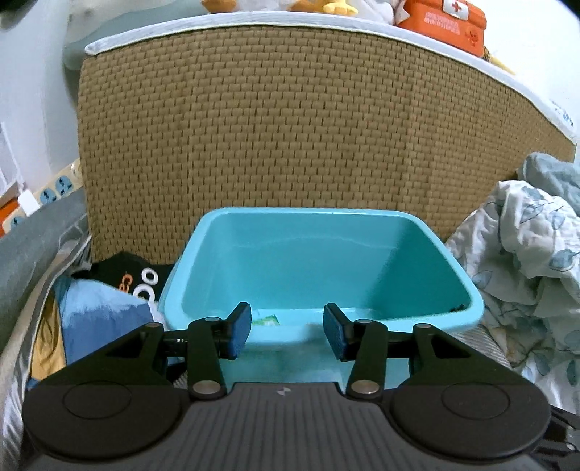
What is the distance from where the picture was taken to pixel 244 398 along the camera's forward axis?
5.5 cm

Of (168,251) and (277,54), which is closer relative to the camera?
(277,54)

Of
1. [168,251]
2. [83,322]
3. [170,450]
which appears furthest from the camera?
[168,251]

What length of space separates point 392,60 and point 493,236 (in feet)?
0.973

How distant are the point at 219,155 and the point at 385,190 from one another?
0.256 meters

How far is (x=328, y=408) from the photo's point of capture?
5.1 cm

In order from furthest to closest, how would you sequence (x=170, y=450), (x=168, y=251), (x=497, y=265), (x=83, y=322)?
(x=168, y=251) > (x=497, y=265) > (x=83, y=322) > (x=170, y=450)

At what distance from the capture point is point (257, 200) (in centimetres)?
39.8

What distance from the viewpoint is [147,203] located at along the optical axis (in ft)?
1.266

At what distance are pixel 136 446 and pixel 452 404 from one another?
6.7cm

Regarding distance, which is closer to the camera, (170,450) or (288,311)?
(170,450)

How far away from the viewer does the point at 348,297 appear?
14.67 inches

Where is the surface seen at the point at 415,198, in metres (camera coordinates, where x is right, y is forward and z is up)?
(0.210, 0.405, 0.074)

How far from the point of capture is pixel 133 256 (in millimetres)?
366

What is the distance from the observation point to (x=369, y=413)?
48 mm

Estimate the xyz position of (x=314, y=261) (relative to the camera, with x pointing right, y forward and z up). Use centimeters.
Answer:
(3.4, 33.8, -2.3)

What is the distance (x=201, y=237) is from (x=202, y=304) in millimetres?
66

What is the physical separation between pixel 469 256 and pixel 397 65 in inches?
11.96

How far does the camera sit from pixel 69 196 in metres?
0.359

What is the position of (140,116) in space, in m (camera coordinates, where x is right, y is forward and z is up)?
(-0.216, 0.328, 0.188)

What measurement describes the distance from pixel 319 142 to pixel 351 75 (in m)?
0.114

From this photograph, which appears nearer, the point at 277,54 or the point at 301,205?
the point at 277,54

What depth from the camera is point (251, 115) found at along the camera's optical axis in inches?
13.66
